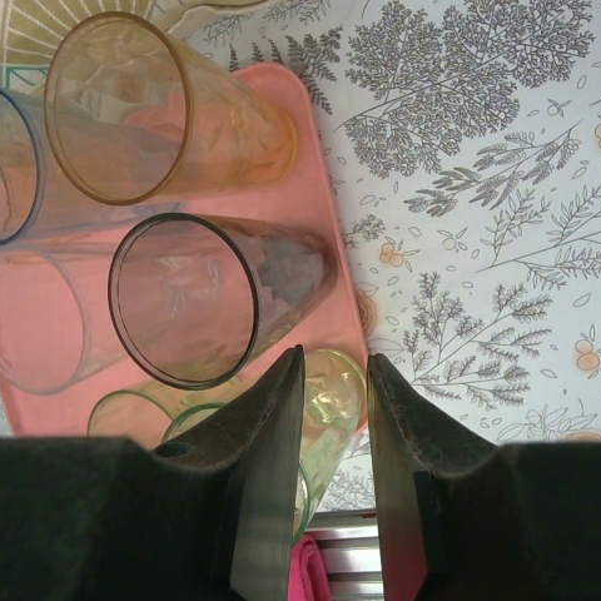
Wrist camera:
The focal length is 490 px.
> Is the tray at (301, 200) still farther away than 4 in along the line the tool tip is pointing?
Yes.
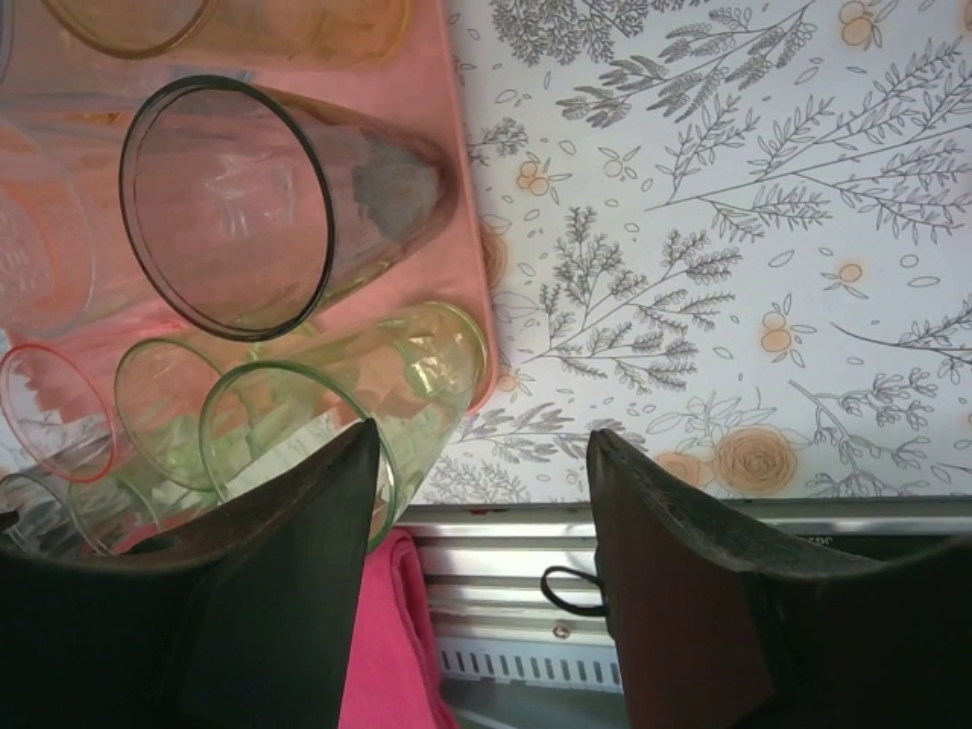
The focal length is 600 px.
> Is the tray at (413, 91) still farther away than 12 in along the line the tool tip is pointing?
No.
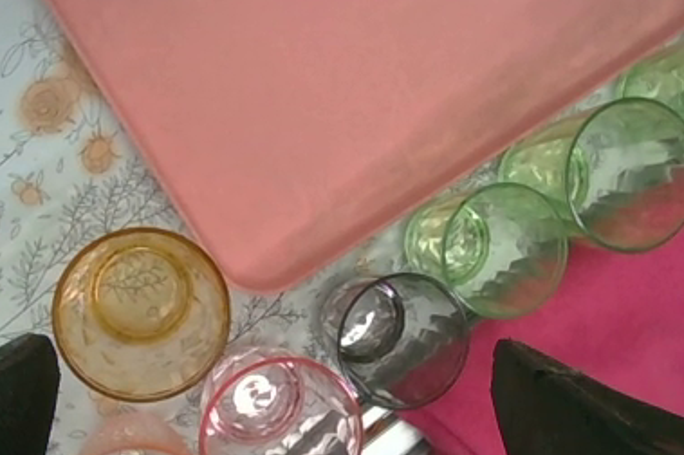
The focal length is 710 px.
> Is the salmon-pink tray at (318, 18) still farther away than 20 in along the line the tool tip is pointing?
No.
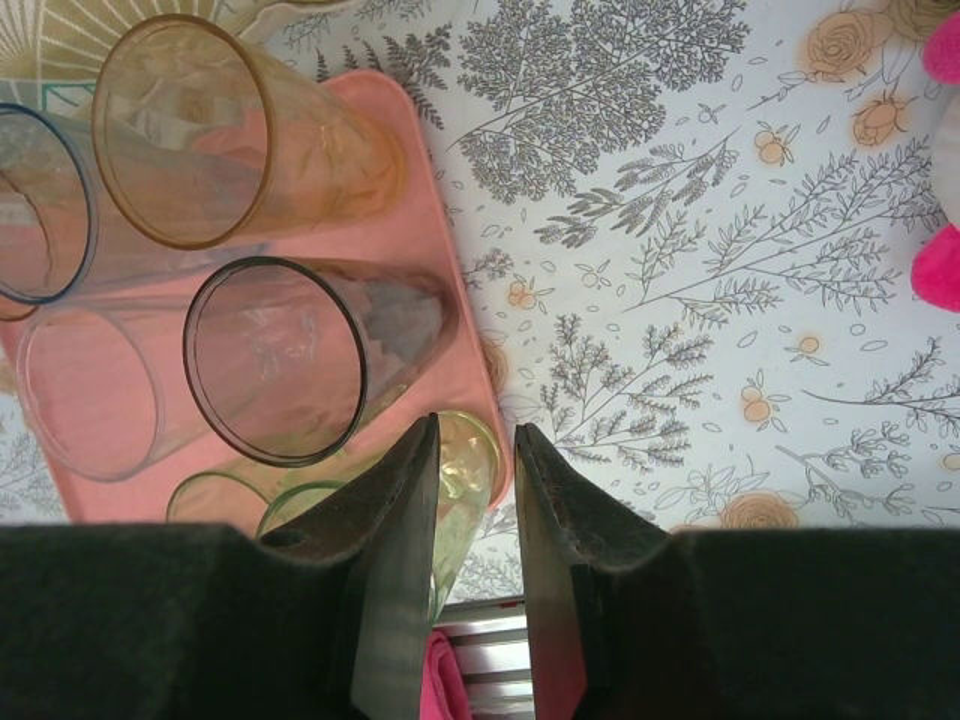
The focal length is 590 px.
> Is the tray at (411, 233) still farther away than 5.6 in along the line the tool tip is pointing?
Yes.
